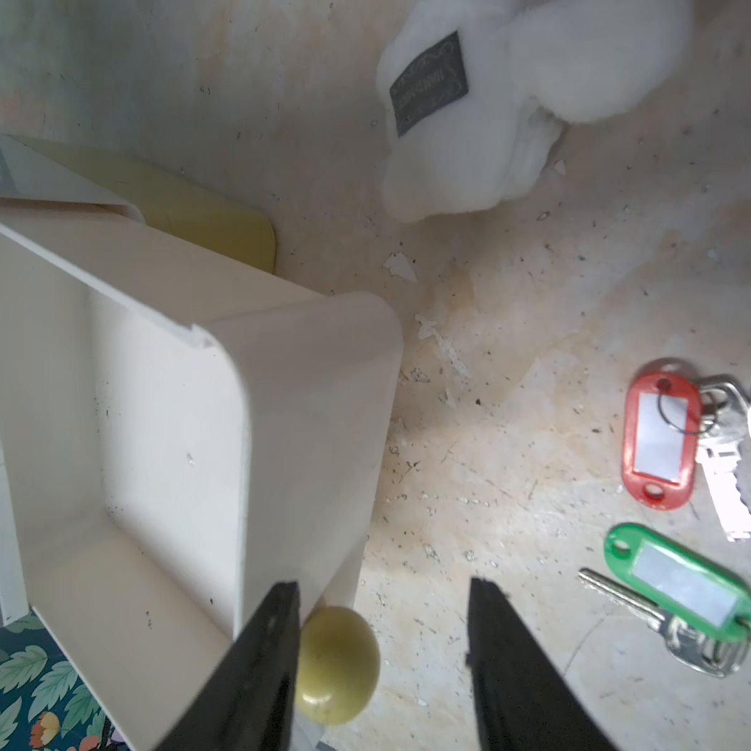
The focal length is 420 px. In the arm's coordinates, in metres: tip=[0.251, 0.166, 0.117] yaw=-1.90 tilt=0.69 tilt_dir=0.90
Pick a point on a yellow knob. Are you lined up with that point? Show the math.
Yellow knob: pixel (337, 663)
Where the gripper would land if it went straight down: (534, 441)
Error right in the picture ≈ -0.020 m
Error up in the picture ≈ -0.037 m
Picture right, in the arm's axes = (cos(yaw), sin(yaw)) = (cos(-1.90), sin(-1.90)) = (-0.323, -0.946)
Picture up, in the arm's axes = (-sin(yaw), cos(yaw)) = (0.946, -0.323)
Move = error right × picture right + error up × picture up = -0.020 × (-0.323, -0.946) + (-0.037) × (0.946, -0.323) = (-0.029, 0.031) m
New position = tip + move = (0.251, 0.166) + (-0.029, 0.031) = (0.222, 0.197) m
Distance to move = √((-0.029)² + 0.031²) = 0.042 m
Lined up (within 0.02 m)? 0.042 ≥ 0.02, so no
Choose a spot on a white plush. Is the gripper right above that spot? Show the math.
White plush: pixel (519, 97)
Where the gripper would land if it went straight down: (534, 441)
Error right in the picture ≈ -0.004 m
Error up in the picture ≈ 0.115 m
Picture right, in the arm's axes = (cos(yaw), sin(yaw)) = (cos(-1.90), sin(-1.90)) = (-0.323, -0.946)
Picture up, in the arm's axes = (-sin(yaw), cos(yaw)) = (0.946, -0.323)
Move = error right × picture right + error up × picture up = -0.004 × (-0.323, -0.946) + 0.115 × (0.946, -0.323) = (0.110, -0.033) m
New position = tip + move = (0.251, 0.166) + (0.110, -0.033) = (0.361, 0.133) m
Distance to move = √(0.110² + (-0.033)²) = 0.115 m
Lined up (within 0.02 m)? 0.115 ≥ 0.02, so no
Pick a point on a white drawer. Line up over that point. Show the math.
White drawer: pixel (167, 415)
Where the gripper would land if it went straight down: (534, 441)
Error right in the picture ≈ -0.142 m
Error up in the picture ≈ 0.002 m
Picture right, in the arm's axes = (cos(yaw), sin(yaw)) = (cos(-1.90), sin(-1.90)) = (-0.323, -0.946)
Picture up, in the arm's axes = (-sin(yaw), cos(yaw)) = (0.946, -0.323)
Move = error right × picture right + error up × picture up = -0.142 × (-0.323, -0.946) + 0.002 × (0.946, -0.323) = (0.048, 0.134) m
New position = tip + move = (0.251, 0.166) + (0.048, 0.134) = (0.299, 0.300) m
Distance to move = √(0.048² + 0.134²) = 0.142 m
Lined up already (within 0.02 m)? 0.142 ≥ 0.02, so no
